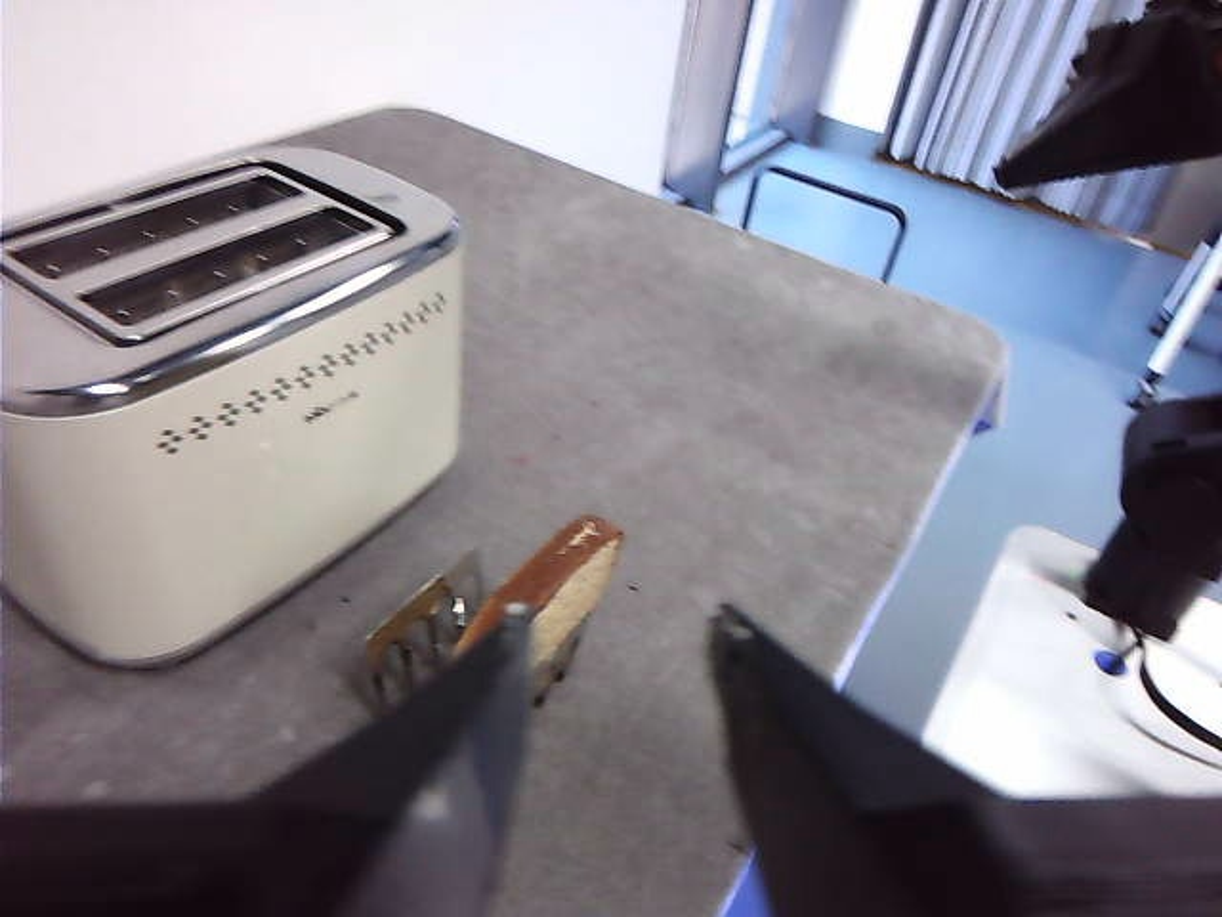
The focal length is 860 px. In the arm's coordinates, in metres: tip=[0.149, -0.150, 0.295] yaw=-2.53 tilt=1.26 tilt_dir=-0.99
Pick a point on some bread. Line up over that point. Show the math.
Bread: at (558, 595)
Where the gripper would land: below the picture
Offset right in the picture ≈ -0.011 m
Offset up in the picture ≈ 0.151 m
Picture right, in the arm's axes = (cos(yaw), sin(yaw)) = (cos(-2.53), sin(-2.53)) = (-0.819, -0.574)
Picture up, in the arm's axes = (-sin(yaw), cos(yaw)) = (0.574, -0.819)
Move = offset right × picture right + offset up × picture up = -0.011 × (-0.819, -0.574) + 0.151 × (0.574, -0.819) = (0.096, -0.117) m
Goal = tip + move = (0.149, -0.150) + (0.096, -0.117) = (0.245, -0.267) m
Distance to move = √(0.096² + (-0.117)²) = 0.151 m
Lined up before the move (within 0.02 m)? 0.151 ≥ 0.02, so no
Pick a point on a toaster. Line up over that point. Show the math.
Toaster: at (231, 383)
Where the gripper would land: below the picture
Offset right in the picture ≈ -0.155 m
Offset up in the picture ≈ 0.228 m
Picture right, in the arm's axes = (cos(yaw), sin(yaw)) = (cos(-2.53), sin(-2.53)) = (-0.819, -0.574)
Picture up, in the arm's axes = (-sin(yaw), cos(yaw)) = (0.574, -0.819)
Move = offset right × picture right + offset up × picture up = -0.155 × (-0.819, -0.574) + 0.228 × (0.574, -0.819) = (0.258, -0.098) m
Goal = tip + move = (0.149, -0.150) + (0.258, -0.098) = (0.407, -0.248) m
Distance to move = √(0.258² + (-0.098)²) = 0.276 m
Lined up before the move (within 0.02 m)? 0.276 ≥ 0.02, so no
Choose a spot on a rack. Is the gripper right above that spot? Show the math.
Rack: at (422, 640)
Where the gripper would land: below the picture
Offset right in the picture ≈ -0.082 m
Offset up in the picture ≈ 0.226 m
Picture right, in the arm's axes = (cos(yaw), sin(yaw)) = (cos(-2.53), sin(-2.53)) = (-0.819, -0.574)
Picture up, in the arm's axes = (-sin(yaw), cos(yaw)) = (0.574, -0.819)
Move = offset right × picture right + offset up × picture up = -0.082 × (-0.819, -0.574) + 0.226 × (0.574, -0.819) = (0.197, -0.138) m
Goal = tip + move = (0.149, -0.150) + (0.197, -0.138) = (0.346, -0.288) m
Distance to move = √(0.197² + (-0.138)²) = 0.241 m
Lined up (within 0.02 m)? 0.241 ≥ 0.02, so no
